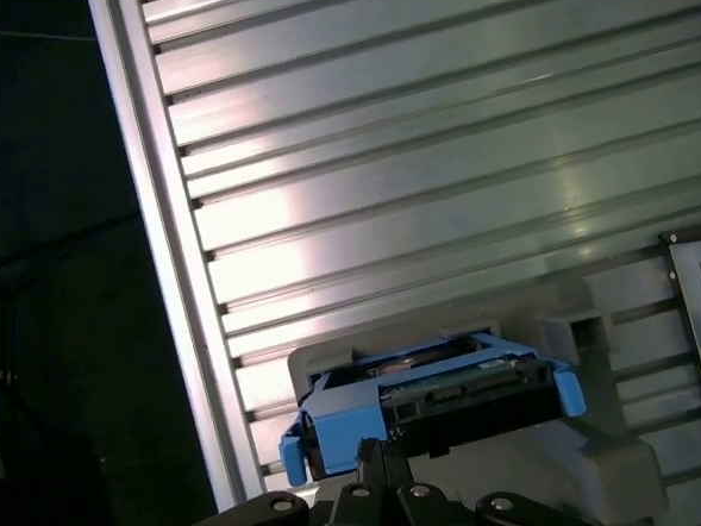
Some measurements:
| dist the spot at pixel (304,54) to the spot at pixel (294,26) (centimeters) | 2.2 |
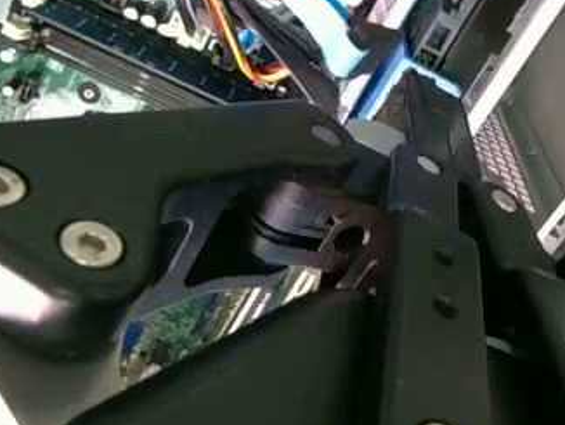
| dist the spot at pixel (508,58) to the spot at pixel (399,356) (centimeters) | 16.0 |
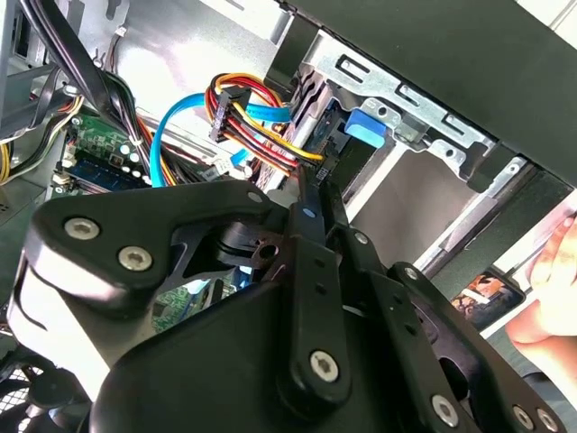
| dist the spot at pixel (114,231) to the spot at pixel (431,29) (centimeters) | 11.3 |
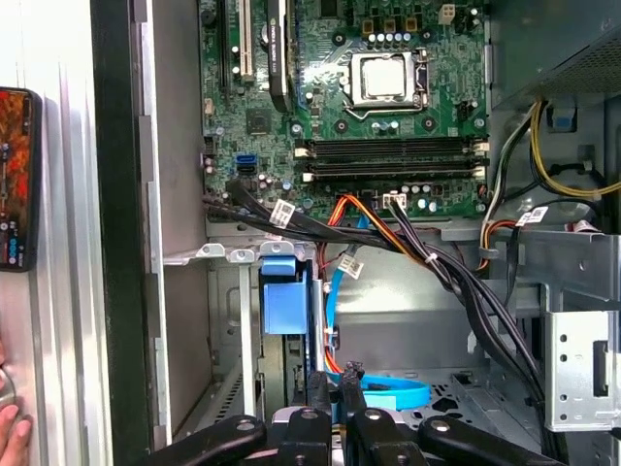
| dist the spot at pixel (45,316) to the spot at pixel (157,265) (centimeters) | 26.2 |
